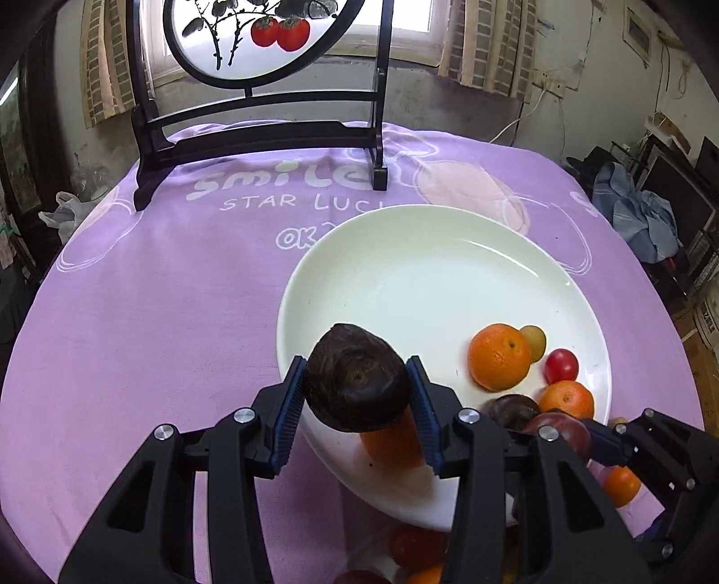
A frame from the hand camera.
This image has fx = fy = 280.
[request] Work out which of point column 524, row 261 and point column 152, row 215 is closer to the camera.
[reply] Point column 524, row 261, by the look of it.
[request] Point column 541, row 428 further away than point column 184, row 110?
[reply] nope
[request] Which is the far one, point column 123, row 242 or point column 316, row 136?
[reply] The farther one is point column 316, row 136.
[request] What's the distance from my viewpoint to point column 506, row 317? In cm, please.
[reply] The camera is 20.3 cm from point column 506, row 317.
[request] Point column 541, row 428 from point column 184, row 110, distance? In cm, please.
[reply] My estimate is 46.2 cm.
